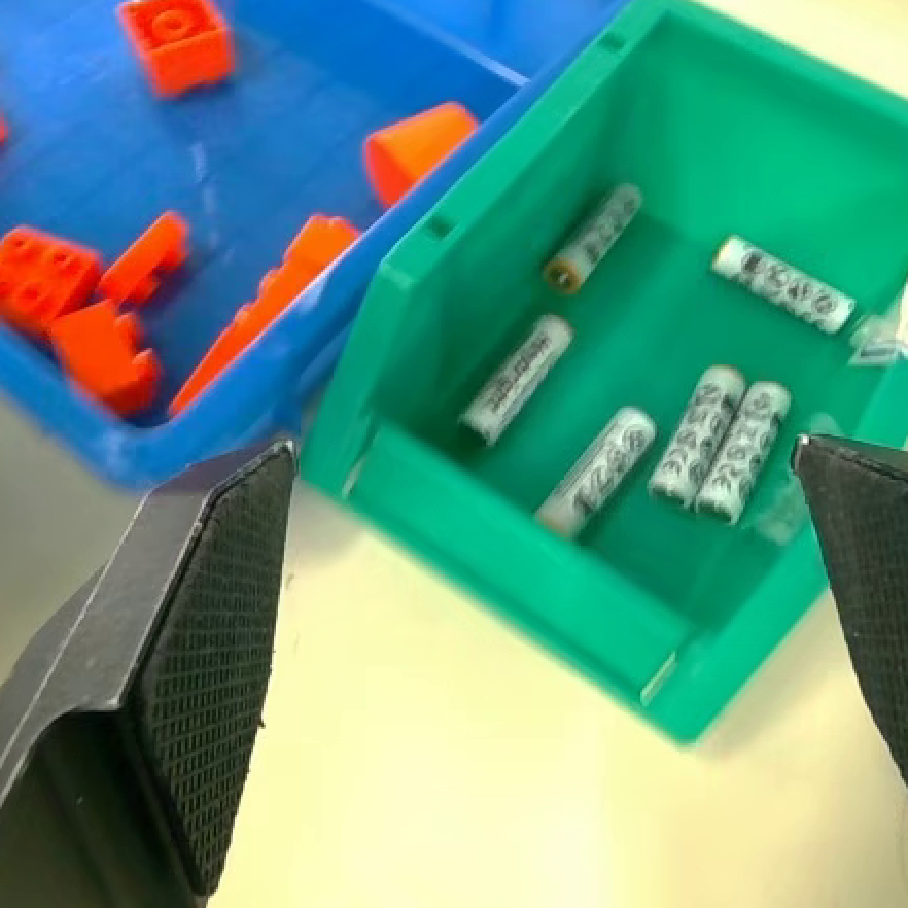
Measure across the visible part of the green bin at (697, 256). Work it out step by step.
Physical size: about 18.6 cm
Edges: (501, 609), (809, 57)
Apparent size = sqrt((809 - 501)^2 + (609 - 57)^2) = 632 px
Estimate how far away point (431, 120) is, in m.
0.29
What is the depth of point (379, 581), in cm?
22.4
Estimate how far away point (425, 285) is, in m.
0.20
